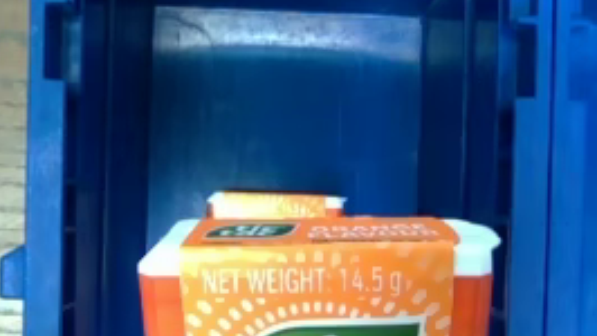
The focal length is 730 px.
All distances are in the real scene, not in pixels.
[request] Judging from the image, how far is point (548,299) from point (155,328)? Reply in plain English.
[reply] The actual distance between point (548,299) and point (155,328) is close to 8.6 cm.
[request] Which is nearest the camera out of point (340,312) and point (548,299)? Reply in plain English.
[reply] Depth-wise, of point (340,312) and point (548,299), the nearer is point (340,312).
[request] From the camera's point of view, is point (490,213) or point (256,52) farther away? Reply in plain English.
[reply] Between point (256,52) and point (490,213), the one lying at greater depth is point (256,52).
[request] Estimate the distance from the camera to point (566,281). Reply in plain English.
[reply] The estimated depth of point (566,281) from the camera is 13.4 cm.
